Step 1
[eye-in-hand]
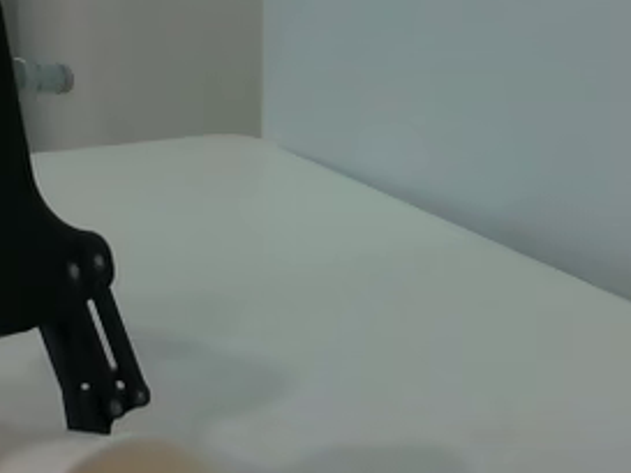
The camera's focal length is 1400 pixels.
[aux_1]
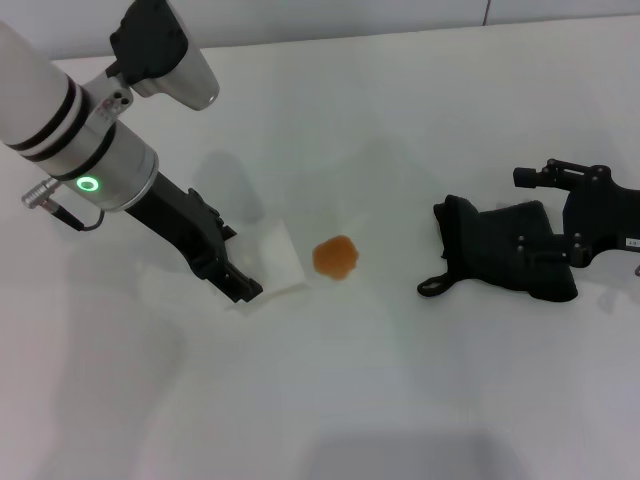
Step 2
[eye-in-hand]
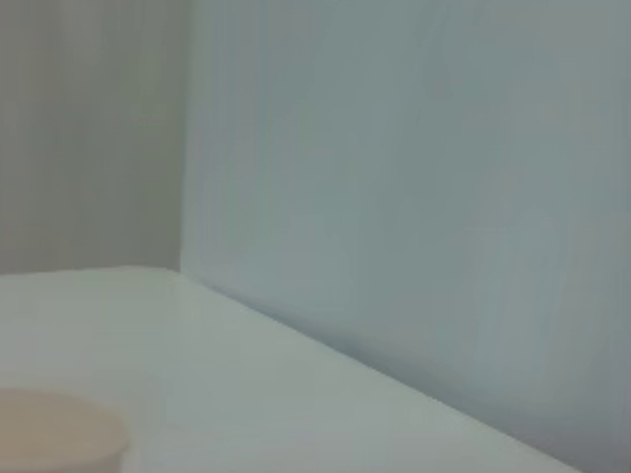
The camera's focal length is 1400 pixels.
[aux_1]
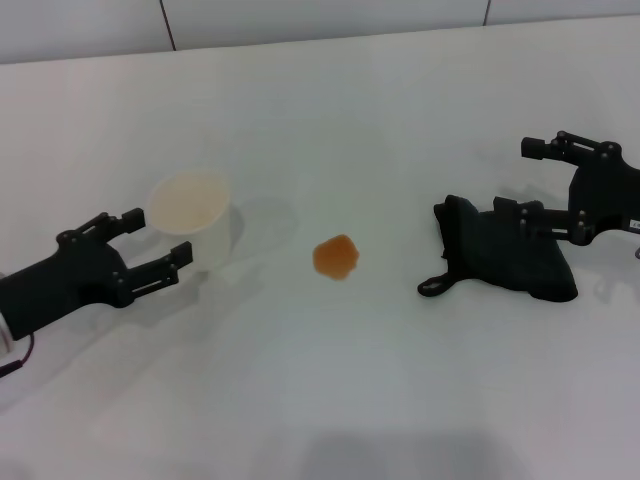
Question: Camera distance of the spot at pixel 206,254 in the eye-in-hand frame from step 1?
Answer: around 27.5in

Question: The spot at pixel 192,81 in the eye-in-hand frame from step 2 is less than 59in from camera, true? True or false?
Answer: true

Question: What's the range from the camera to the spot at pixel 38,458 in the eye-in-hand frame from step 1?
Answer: around 13.3in

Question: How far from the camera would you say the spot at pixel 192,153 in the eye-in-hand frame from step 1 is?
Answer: around 34.4in

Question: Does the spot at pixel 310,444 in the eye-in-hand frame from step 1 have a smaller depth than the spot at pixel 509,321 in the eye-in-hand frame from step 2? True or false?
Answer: true

